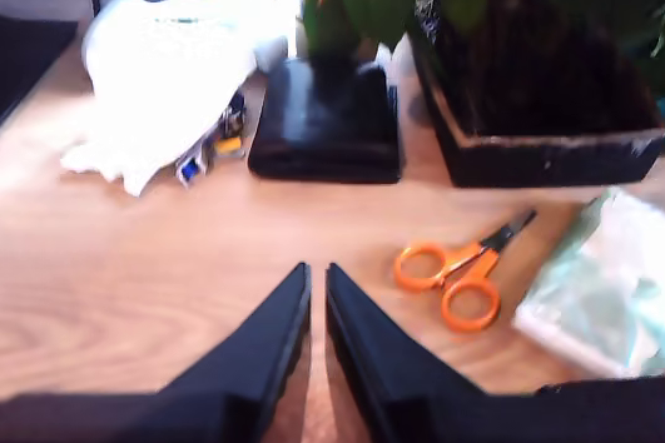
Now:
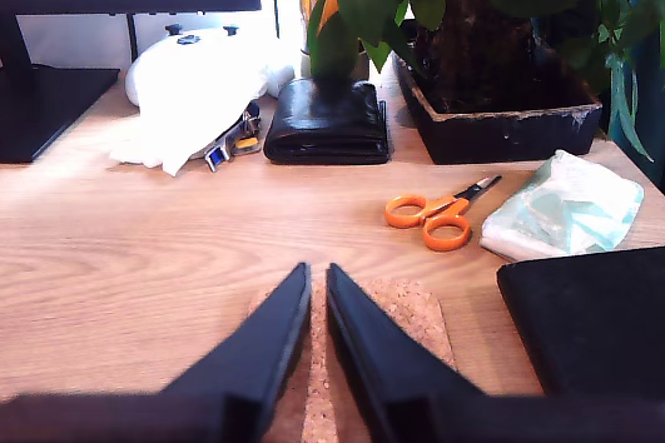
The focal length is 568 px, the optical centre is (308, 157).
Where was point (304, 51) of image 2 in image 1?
[300, 20]
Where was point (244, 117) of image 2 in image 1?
[226, 113]
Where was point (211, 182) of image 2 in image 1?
[183, 204]
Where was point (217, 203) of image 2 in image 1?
[190, 240]
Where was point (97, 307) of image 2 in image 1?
hidden
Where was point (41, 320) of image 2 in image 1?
out of view
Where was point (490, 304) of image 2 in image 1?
hidden
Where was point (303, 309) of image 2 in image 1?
on the gripper
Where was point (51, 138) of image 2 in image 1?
out of view
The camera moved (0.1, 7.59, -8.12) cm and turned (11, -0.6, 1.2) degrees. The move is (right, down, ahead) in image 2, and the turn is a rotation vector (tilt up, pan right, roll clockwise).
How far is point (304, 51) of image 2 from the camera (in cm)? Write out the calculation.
Match in image 1: (300, 20)
Lens distortion: small
Without the rotation = (300, 20) rotated by (-11, 0.6, -1.2) degrees = (304, 132)
Disparity in y = 132 − 51 = 81 px
Pixels from centre = 132 − 157 = -25 px
Depth = (focal length × move down − pixels from centre × move ahead) / disparity = (568 × 7.59 − (-25) × (-8.12)) / 81 = (4311.12 − 203) / 81 = 4108.12 / 81 = 50.7 cm
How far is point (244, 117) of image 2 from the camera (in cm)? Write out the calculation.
Match in image 1: (226, 113)
Lens distortion: small
Without the rotation = (226, 113) rotated by (-11, 0.6, -1.2) degrees = (232, 224)
Disparity in y = 224 − 117 = 107 px
Pixels from centre = 224 − 157 = 67 px
Depth = (focal length × move down − pixels from centre × move ahead) / disparity = (568 × 7.59 − 67 × (-8.12)) / 107 = (4311.12 − (-544.04)) / 107 = 4855.16 / 107 = 45.4 cm
